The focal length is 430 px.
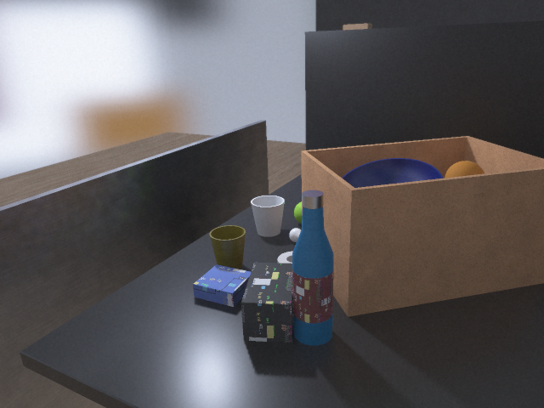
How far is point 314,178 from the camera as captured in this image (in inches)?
31.98

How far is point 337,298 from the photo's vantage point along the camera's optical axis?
0.754 metres

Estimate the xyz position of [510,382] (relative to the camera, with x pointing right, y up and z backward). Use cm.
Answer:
(31.3, -23.4, -56.9)

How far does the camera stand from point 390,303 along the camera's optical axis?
72.6cm

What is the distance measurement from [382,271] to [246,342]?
0.241m

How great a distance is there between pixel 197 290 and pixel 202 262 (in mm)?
140

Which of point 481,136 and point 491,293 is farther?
point 481,136

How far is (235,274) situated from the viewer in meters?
0.801

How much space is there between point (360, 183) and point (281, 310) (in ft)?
1.113

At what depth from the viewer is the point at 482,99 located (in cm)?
120.8

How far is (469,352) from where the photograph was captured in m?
0.625

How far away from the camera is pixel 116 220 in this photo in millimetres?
1027

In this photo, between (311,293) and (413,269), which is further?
(413,269)

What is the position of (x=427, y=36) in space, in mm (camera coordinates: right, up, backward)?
(439, 470, -1222)

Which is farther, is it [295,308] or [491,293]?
[491,293]

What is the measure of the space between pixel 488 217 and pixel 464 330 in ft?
0.613

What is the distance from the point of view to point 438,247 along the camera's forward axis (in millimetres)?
709
